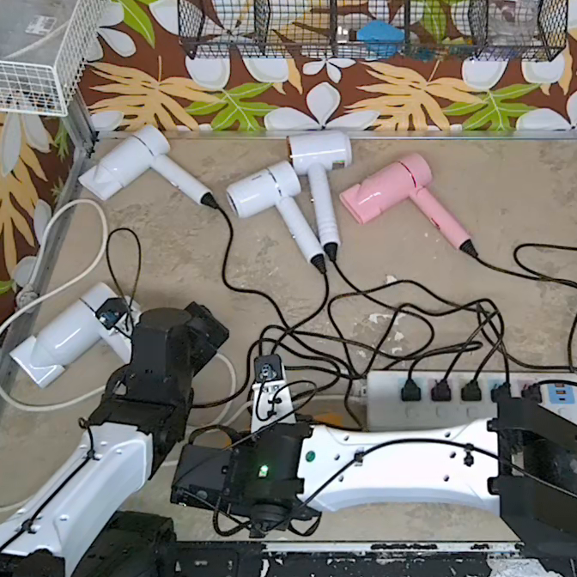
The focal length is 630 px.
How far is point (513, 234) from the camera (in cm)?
109.0
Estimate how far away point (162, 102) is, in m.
1.218
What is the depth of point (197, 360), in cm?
81.1
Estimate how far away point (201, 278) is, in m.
1.027
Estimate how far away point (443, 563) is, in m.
0.777
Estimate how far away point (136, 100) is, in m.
1.210
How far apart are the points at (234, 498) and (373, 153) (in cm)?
72.5
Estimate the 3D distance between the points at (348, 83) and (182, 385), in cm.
64.8
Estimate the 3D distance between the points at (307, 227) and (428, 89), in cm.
36.1
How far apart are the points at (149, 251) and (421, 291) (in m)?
0.462
